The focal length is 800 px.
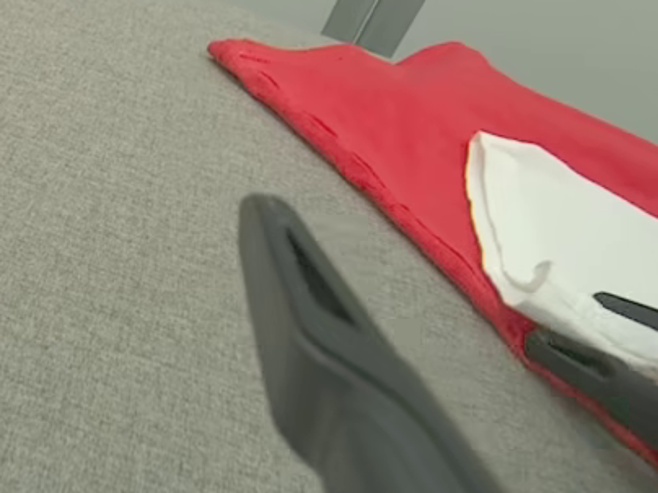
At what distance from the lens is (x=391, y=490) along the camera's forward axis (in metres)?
0.073

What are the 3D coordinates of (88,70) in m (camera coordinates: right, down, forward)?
(-0.096, -0.073, 0.316)

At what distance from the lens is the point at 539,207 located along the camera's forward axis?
1.169 ft

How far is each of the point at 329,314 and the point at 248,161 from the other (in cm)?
22.9

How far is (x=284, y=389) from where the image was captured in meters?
0.089

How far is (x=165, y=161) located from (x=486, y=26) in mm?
558

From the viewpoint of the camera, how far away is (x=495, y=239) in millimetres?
334

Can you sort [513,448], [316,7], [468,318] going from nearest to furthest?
[513,448], [468,318], [316,7]

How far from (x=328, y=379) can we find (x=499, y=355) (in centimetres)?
21.7

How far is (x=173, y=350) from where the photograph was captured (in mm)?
231

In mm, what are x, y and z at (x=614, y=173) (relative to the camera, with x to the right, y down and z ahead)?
(121, -34, 409)

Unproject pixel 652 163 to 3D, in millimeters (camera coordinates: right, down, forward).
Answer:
(139, -39, 419)

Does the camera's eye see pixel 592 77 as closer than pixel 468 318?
No

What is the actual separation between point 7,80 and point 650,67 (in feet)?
2.192

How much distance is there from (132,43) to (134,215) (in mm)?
122

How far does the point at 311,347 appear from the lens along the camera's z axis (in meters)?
0.084

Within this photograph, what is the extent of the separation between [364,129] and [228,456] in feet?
0.582

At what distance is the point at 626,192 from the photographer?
0.404 m

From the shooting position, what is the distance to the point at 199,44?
14.87 inches

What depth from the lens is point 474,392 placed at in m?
0.274

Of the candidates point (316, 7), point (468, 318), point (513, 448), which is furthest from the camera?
point (316, 7)
